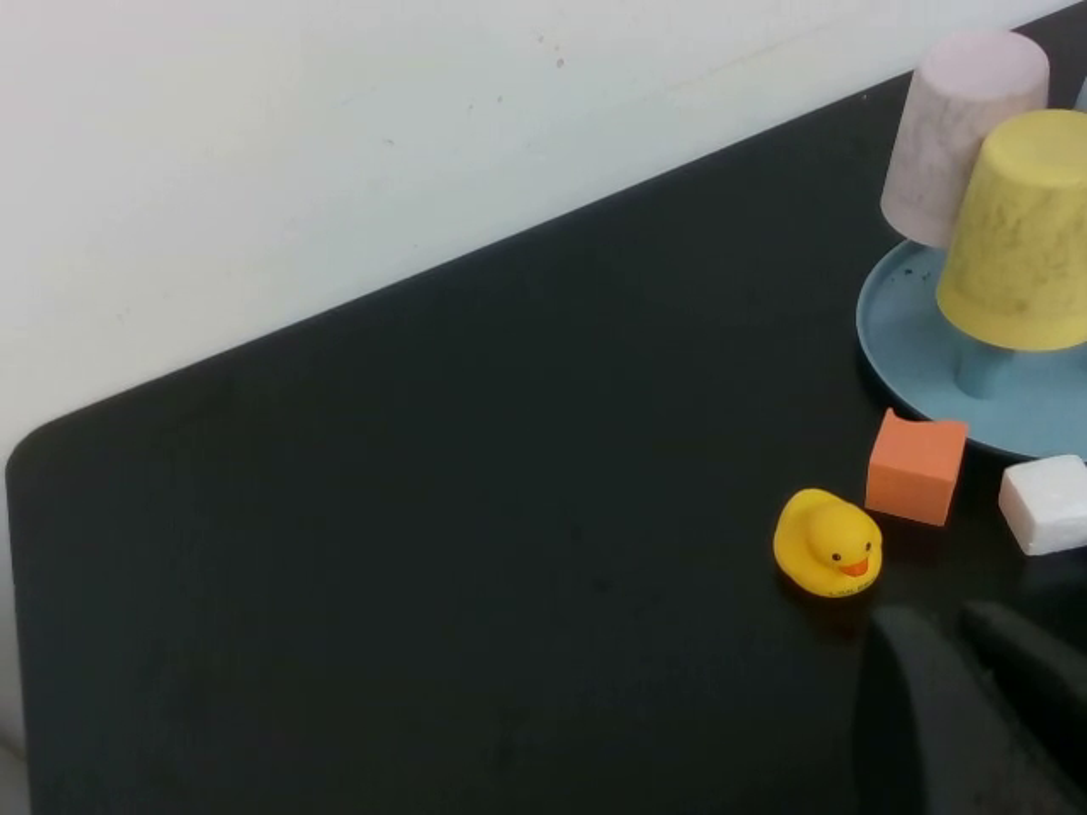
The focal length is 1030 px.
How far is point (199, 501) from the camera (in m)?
0.574
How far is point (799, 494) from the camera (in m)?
0.493
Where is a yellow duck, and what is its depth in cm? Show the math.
Location: (827, 544)
Edge pixels: (778, 521), (878, 571)
Span in the image = √((878 − 778)² + (571 − 521)²) = 112 px
Actual span ≈ 4.9 cm
Distance from the camera = focal length × actual span ÷ span in the image = 1030 × 4.9 ÷ 112 = 45.1 cm
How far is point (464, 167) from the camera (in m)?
0.661
